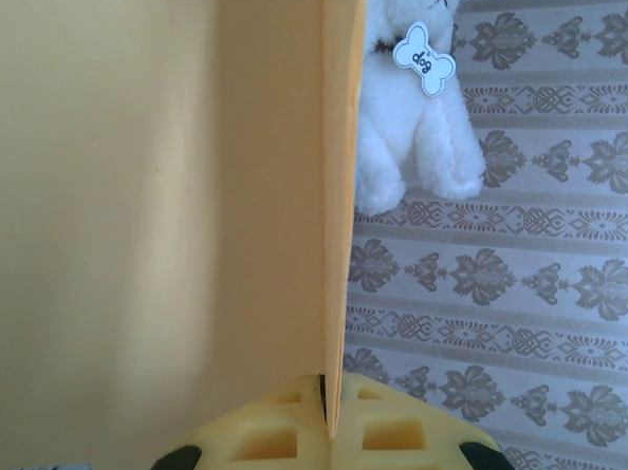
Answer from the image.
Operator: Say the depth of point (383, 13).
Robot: 311 mm.
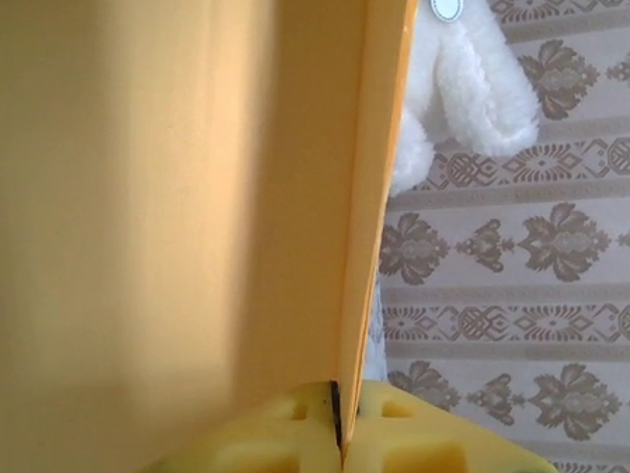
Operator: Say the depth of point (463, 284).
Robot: 505 mm.
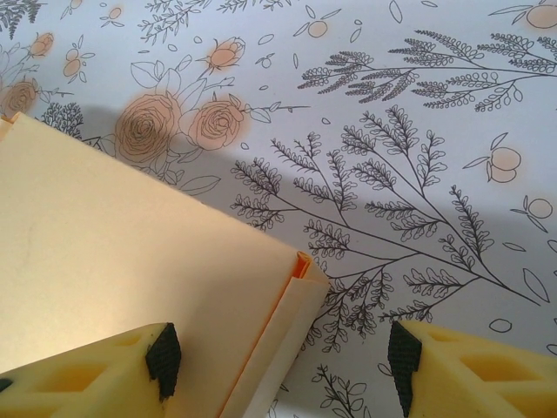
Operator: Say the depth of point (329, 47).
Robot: 154 mm.
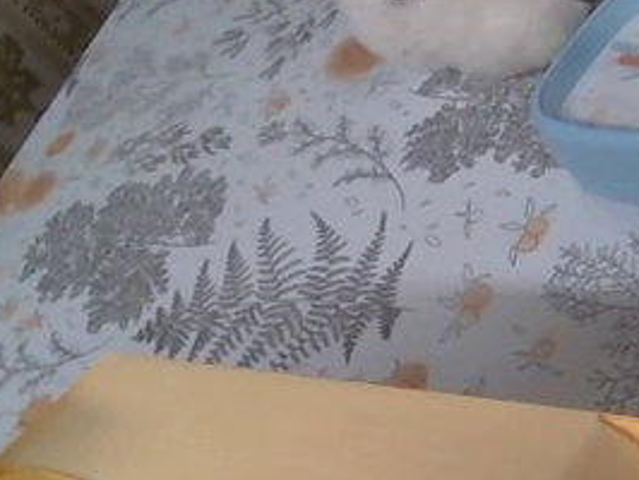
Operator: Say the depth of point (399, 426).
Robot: 161 mm.
